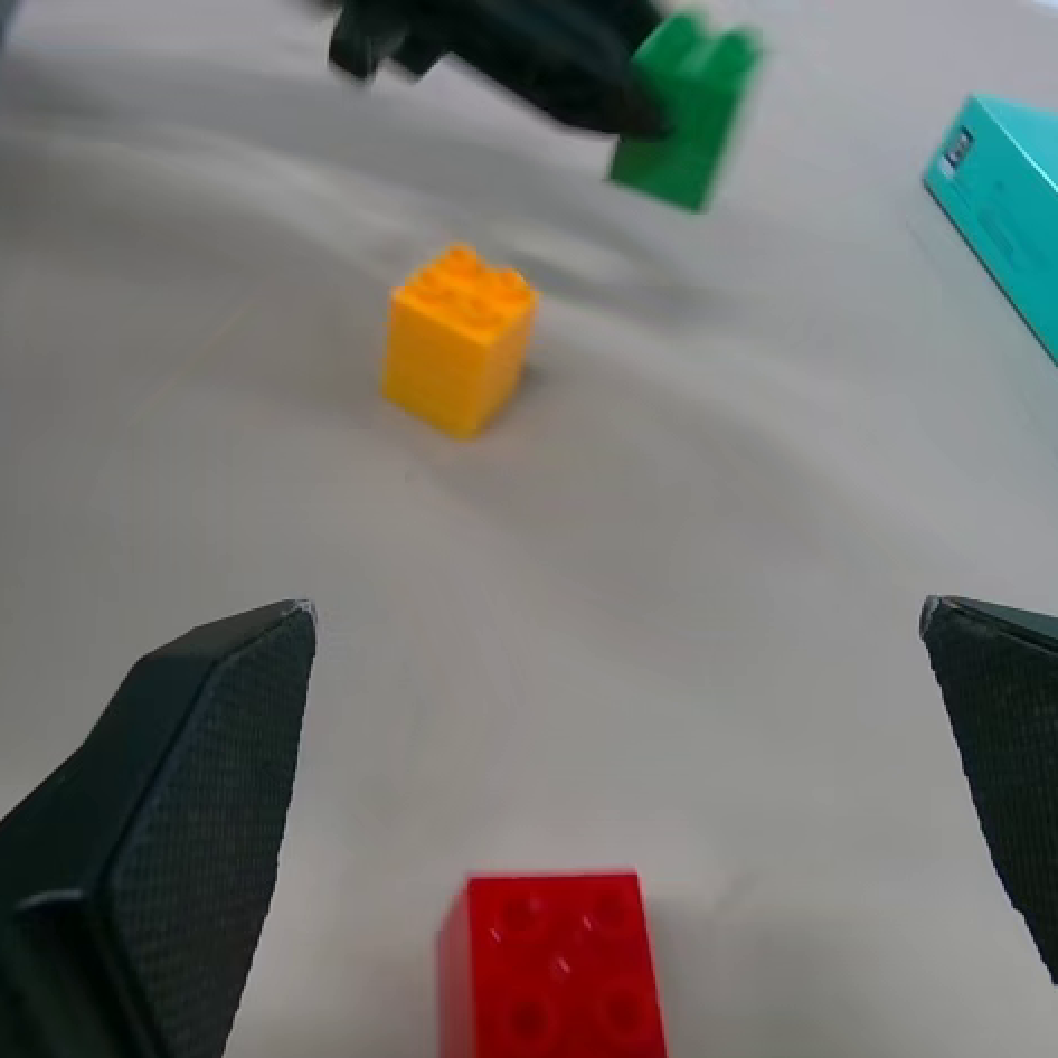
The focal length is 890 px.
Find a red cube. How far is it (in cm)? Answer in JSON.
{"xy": [549, 974], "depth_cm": 13.4}
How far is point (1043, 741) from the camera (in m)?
0.08
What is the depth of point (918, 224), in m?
0.43
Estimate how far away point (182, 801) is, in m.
0.07
